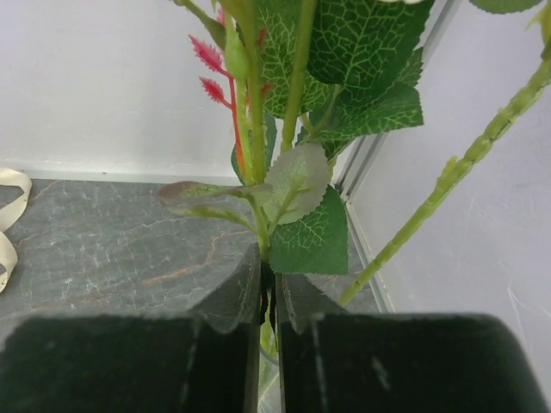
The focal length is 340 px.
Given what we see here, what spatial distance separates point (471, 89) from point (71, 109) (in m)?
0.483

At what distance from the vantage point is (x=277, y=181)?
106 mm

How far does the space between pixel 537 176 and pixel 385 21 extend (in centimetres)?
29.1

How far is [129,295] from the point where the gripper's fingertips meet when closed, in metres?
0.294

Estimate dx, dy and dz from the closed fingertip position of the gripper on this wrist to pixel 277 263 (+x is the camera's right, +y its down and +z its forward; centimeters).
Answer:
(0.3, -0.1, -3.3)

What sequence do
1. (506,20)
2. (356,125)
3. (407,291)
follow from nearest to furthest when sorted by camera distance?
1. (356,125)
2. (506,20)
3. (407,291)

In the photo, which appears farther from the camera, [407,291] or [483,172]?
[407,291]

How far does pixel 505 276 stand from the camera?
1.059ft

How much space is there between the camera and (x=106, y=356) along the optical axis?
3.2cm

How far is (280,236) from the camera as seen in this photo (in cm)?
11.5

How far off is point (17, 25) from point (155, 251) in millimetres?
286

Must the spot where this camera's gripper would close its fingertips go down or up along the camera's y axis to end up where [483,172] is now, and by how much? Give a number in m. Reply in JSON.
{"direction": "up", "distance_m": 0.057}

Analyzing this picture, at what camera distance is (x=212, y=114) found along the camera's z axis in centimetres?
46.9

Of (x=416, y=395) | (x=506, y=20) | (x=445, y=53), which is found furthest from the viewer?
(x=445, y=53)

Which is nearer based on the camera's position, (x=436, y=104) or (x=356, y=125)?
(x=356, y=125)

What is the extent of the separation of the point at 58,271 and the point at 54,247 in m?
0.036

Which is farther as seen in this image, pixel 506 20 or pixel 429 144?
pixel 429 144

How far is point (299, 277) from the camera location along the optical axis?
0.353ft

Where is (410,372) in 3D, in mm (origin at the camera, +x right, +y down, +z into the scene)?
(13, 16, 31)

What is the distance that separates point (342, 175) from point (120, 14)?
1.317 ft

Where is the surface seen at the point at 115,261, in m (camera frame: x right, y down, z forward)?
(-0.191, 0.065, 0.405)

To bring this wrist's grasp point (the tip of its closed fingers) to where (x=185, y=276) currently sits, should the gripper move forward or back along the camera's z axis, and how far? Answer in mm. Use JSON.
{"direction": "forward", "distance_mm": 262}

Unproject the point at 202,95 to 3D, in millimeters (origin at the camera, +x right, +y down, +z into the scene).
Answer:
(-95, -149, 448)

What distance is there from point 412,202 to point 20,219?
19.93 inches

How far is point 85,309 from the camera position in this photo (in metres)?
0.359

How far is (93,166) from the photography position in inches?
19.52

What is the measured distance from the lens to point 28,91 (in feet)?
1.327
